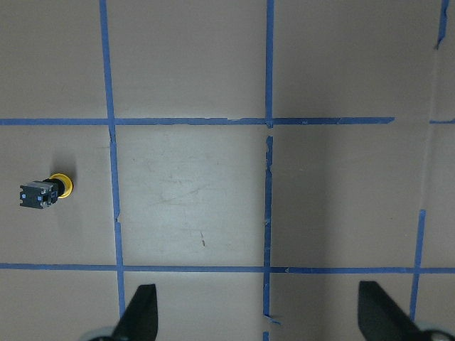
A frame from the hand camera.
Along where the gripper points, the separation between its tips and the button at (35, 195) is 28.7 centimetres.
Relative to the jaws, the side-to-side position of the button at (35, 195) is 27.8 centimetres left.
